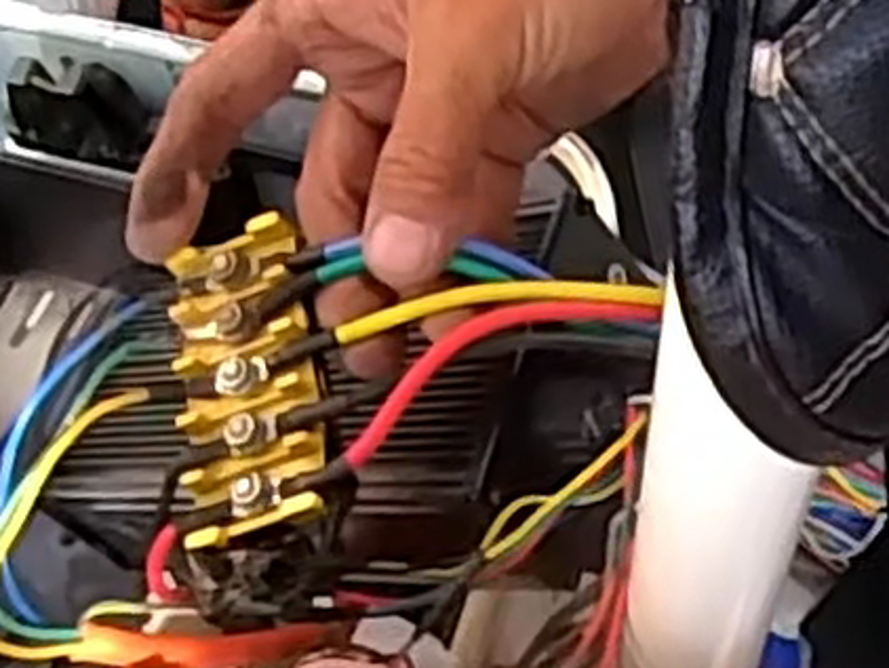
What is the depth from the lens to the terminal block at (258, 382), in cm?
36.8
